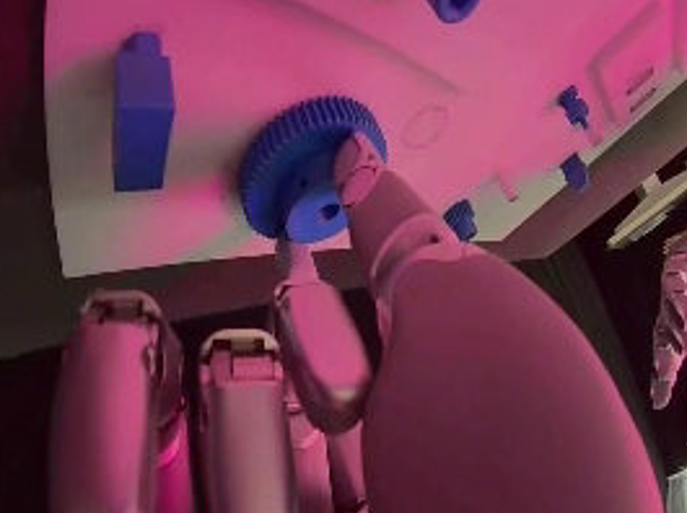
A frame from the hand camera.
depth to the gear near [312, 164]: 115 mm
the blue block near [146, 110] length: 31 mm
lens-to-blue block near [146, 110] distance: 55 mm
